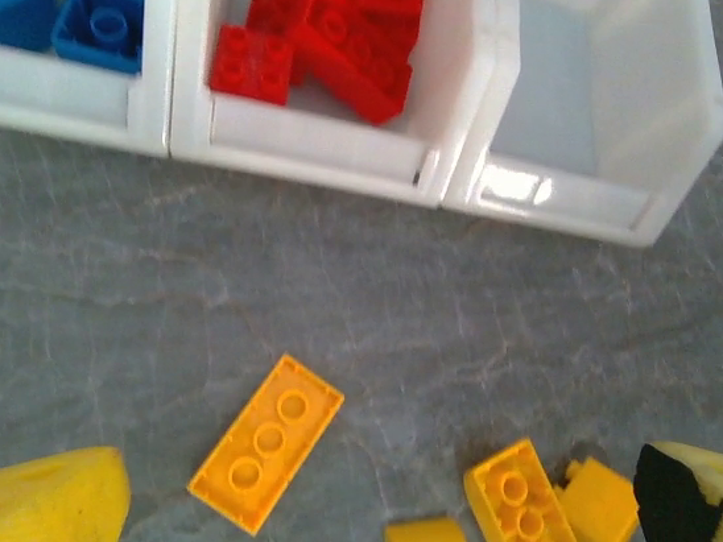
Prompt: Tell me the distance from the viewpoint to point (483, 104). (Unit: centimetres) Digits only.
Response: 21

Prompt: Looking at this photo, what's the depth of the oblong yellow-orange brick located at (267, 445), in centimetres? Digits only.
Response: 21

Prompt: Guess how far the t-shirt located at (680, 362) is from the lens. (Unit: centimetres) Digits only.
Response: Not found.

